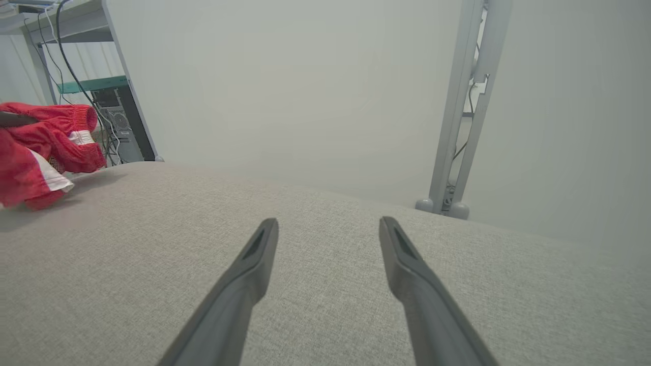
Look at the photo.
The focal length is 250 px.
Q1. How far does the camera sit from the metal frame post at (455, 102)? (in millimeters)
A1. About 470mm from the camera.

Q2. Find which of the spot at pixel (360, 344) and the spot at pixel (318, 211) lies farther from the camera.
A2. The spot at pixel (318, 211) is farther.

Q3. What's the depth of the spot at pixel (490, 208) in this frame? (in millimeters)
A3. 534mm or so.

